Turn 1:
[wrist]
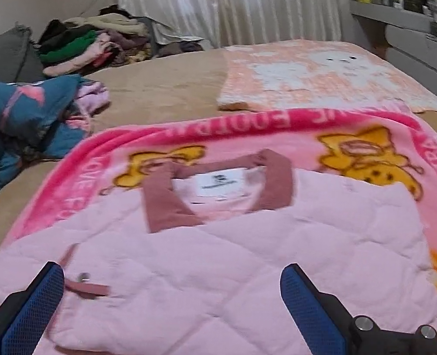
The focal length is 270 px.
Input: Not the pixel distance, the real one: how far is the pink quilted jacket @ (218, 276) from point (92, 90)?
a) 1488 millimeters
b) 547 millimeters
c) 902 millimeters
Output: c
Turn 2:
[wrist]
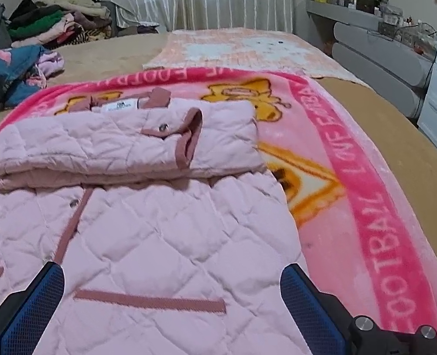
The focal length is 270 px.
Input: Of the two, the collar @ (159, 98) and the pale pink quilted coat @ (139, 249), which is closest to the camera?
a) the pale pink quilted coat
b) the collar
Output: a
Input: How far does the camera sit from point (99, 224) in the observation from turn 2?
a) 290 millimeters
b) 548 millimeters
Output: a
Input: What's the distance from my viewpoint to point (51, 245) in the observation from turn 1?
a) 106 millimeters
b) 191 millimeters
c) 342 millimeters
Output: c
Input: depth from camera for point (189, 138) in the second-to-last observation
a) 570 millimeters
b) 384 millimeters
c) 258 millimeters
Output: a
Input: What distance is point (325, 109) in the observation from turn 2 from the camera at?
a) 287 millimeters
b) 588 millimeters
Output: b
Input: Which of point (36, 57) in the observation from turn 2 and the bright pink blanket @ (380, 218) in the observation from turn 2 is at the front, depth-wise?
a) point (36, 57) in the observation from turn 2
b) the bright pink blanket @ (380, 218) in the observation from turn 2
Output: b
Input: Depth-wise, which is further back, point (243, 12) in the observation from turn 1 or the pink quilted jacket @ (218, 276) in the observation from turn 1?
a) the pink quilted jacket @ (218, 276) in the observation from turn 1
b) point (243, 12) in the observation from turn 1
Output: b
